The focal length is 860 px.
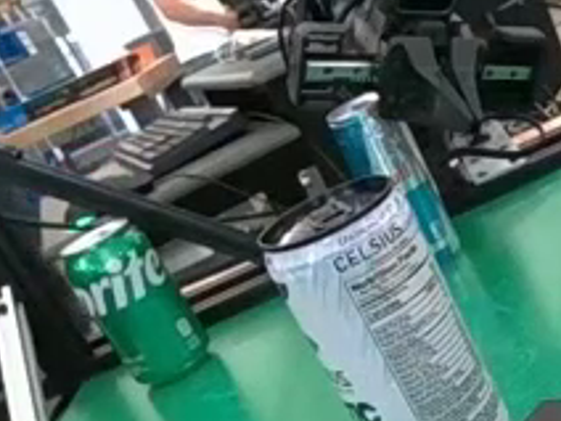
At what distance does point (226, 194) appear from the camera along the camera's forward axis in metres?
1.236

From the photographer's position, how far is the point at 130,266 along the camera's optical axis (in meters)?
0.695

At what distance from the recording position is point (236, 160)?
1.242 m

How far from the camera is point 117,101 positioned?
2.871 m

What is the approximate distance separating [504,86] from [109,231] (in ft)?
1.036

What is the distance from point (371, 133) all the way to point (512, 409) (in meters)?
0.269

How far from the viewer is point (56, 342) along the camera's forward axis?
2.709 feet

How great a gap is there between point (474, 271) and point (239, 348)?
0.687ft

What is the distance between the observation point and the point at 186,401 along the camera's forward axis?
671 mm

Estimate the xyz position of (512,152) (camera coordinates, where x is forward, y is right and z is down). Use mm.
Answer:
(762, 209, -54)

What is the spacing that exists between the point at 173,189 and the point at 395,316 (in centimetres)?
92.3

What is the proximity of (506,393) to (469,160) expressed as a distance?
364mm

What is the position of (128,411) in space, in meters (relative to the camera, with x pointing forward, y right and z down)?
(0.708, -0.114, 0.158)

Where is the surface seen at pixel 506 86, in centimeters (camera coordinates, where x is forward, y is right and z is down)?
(61.8, 16.4, -9.2)

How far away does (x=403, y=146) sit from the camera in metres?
0.652

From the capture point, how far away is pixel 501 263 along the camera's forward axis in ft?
2.009

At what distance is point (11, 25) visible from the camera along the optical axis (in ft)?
12.760

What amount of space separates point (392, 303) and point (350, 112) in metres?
0.351
